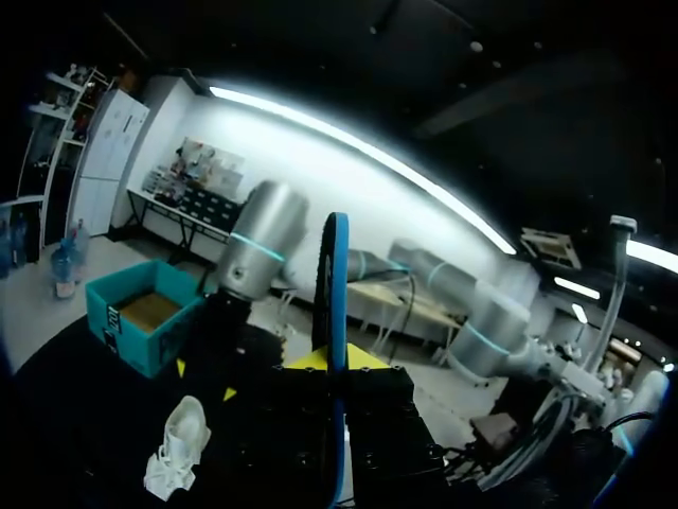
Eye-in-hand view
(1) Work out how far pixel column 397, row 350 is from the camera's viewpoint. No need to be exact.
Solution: 130 in.
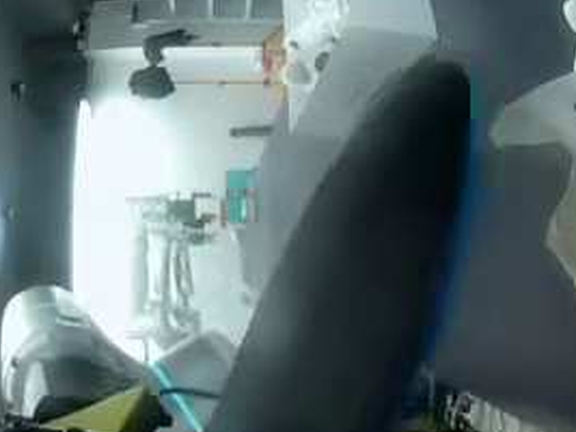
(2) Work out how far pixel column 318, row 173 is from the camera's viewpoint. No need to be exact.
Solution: 41 in.
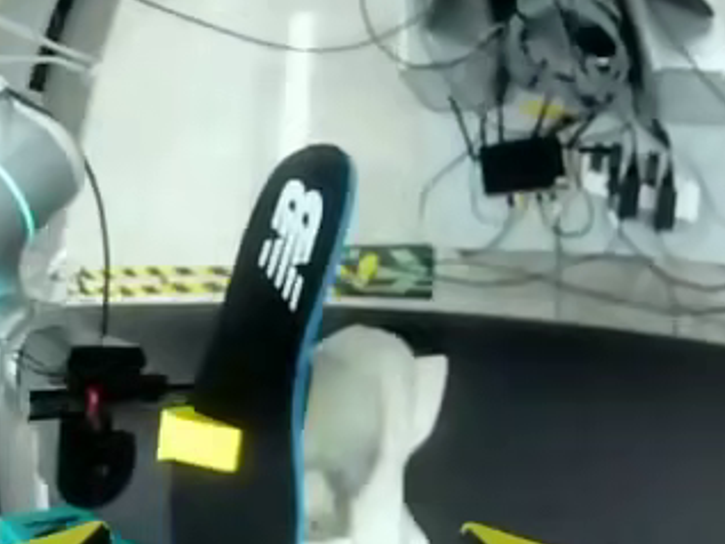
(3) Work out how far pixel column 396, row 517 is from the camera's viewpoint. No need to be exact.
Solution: 14 in.
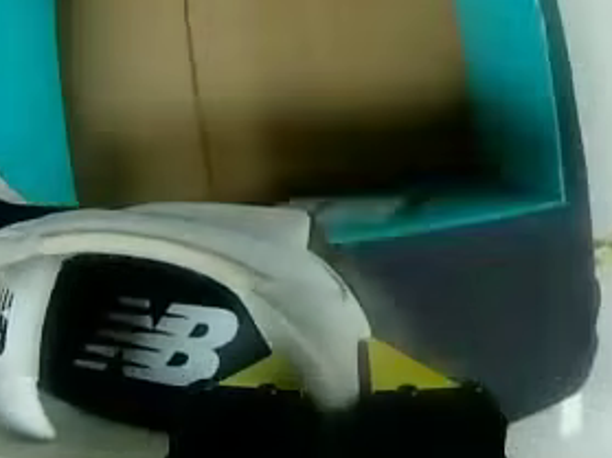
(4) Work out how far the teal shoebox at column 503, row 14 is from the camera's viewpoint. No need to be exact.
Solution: 12 in.
